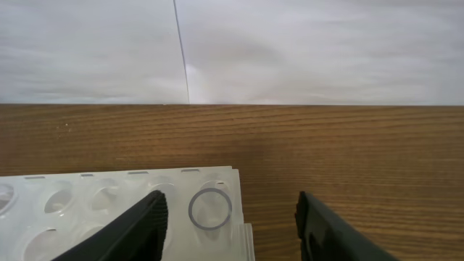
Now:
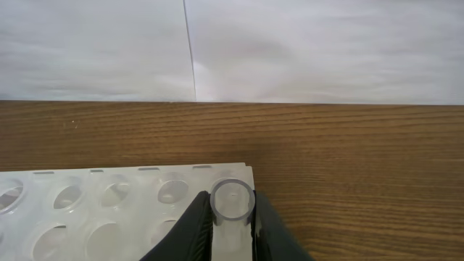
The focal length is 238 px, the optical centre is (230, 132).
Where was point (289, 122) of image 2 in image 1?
[281, 124]
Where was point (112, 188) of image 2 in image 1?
[102, 192]
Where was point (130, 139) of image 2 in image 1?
[124, 142]
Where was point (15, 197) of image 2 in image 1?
[6, 201]
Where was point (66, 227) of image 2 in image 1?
[56, 230]
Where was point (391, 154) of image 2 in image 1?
[380, 155]
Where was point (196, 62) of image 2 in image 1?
[188, 66]
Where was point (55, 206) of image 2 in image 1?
[46, 211]
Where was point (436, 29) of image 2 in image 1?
[422, 32]
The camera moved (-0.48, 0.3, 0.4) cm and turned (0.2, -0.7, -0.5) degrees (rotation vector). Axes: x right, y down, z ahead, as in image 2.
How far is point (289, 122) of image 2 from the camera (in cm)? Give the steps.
In image 1: (281, 124)
Lens distortion: small
Without the rotation = (281, 124) rotated by (-0.2, 0.7, 0.5) degrees = (284, 125)
Parallax in x = 284 - 289 = -5 px, too small to triangulate
Estimated depth ≈ 29.5 cm
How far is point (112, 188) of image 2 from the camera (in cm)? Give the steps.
In image 1: (102, 192)
Lens distortion: small
Without the rotation = (102, 192) rotated by (-0.2, 0.7, 0.5) degrees = (105, 191)
Parallax in x = 105 - 112 = -7 px, too small to triangulate
Estimated depth ≈ 13.5 cm
